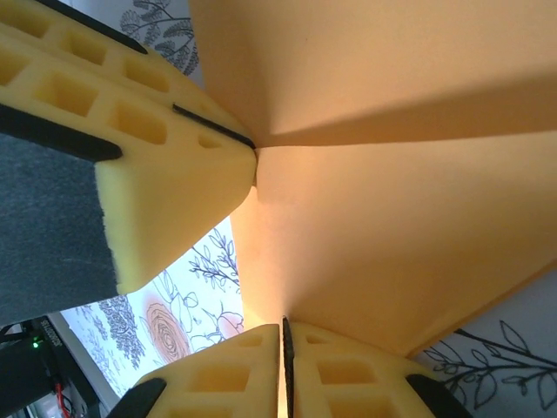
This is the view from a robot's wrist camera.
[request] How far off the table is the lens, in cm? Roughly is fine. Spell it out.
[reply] six centimetres
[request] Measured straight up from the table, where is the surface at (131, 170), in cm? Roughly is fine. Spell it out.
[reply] four centimetres
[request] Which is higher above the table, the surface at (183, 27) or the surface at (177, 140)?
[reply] the surface at (177, 140)
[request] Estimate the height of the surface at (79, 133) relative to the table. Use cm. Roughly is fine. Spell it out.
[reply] four centimetres
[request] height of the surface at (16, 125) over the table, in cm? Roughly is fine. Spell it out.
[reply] five centimetres
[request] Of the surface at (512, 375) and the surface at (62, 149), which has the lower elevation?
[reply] the surface at (512, 375)
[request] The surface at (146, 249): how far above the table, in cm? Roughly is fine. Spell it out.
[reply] three centimetres
